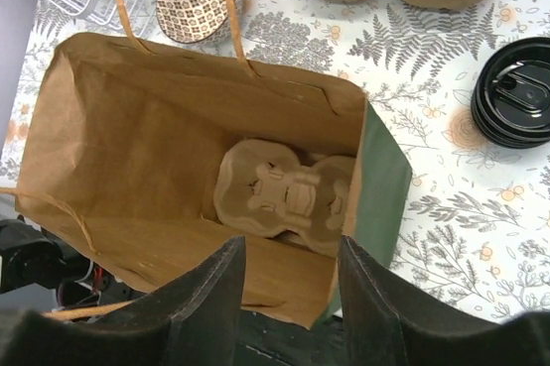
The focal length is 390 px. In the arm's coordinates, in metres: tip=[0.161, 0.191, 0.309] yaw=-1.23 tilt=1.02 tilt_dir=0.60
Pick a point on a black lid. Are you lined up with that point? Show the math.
Black lid: at (535, 92)
Going straight down, the gripper lands at: (397, 237)
Gap right in the image ≈ 0.127 m
Gap up in the image ≈ 0.126 m
Image right, in the arm's axes = (cos(yaw), sin(yaw)) = (cos(-1.23), sin(-1.23)) = (0.334, -0.942)
Image up, in the arm's axes = (-sin(yaw), cos(yaw)) = (0.942, 0.334)
Move = gap right × image right + gap up × image up = 0.127 × (0.334, -0.942) + 0.126 × (0.942, 0.334) = (0.161, -0.078) m
New position = tip + move = (0.161, 0.191) + (0.161, -0.078) = (0.322, 0.113) m
Length of the move = √(0.161² + (-0.078)²) = 0.179 m
Lined up (within 0.02 m)? 0.179 ≥ 0.02, so no
